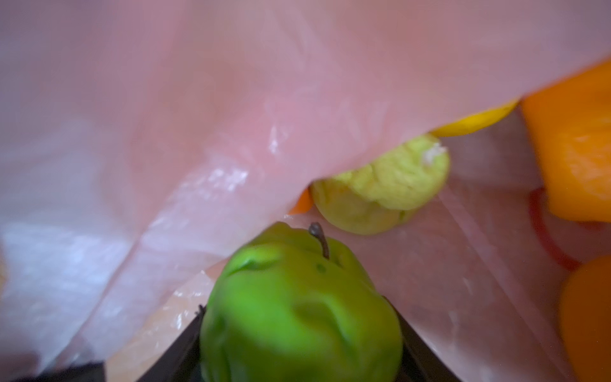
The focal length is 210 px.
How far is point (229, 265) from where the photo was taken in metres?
0.072

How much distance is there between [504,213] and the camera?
13.4 centimetres

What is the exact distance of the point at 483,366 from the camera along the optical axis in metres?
0.122

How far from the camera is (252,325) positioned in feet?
0.188

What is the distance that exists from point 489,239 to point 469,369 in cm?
7.1

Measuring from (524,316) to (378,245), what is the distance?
0.083 meters

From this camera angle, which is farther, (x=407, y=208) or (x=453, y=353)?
(x=453, y=353)

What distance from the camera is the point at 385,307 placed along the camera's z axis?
6.8cm

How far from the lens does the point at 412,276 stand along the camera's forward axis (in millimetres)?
143

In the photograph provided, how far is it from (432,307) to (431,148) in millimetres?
108

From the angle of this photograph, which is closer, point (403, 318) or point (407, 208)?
point (403, 318)

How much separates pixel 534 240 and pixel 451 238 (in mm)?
41

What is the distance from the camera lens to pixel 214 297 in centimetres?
6.6

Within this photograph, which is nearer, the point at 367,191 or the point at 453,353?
the point at 367,191

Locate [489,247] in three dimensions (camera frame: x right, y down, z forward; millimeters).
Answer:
(118, 37, 133)

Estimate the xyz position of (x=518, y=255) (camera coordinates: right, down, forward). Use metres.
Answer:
(0.131, 0.039, 0.127)

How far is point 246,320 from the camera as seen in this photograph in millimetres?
58

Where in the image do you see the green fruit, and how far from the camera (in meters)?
(298,298), 0.060 meters
